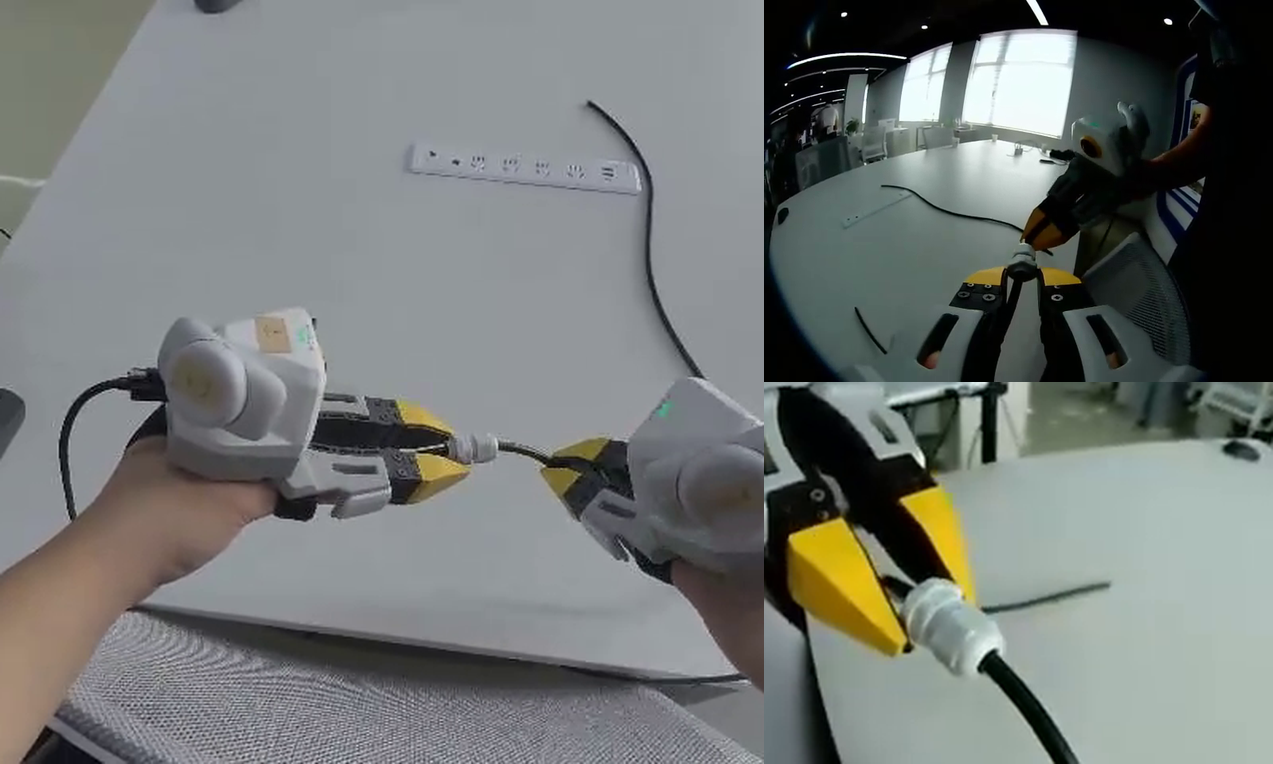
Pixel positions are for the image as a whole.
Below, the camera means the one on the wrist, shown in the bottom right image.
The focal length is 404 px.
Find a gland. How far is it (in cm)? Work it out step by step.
Pixel: (946, 623)
Endpoints: (932, 651), (970, 603)
Size in the image = √((970 − 932)² + (651 − 603)²) = 61 px
Physical size ≈ 1.8 cm
Depth = focal length × physical size / size in the image = 404 × 1.8 / 61 = 11.9 cm
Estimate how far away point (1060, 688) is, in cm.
32.8
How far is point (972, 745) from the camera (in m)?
0.28
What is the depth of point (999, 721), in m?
0.30
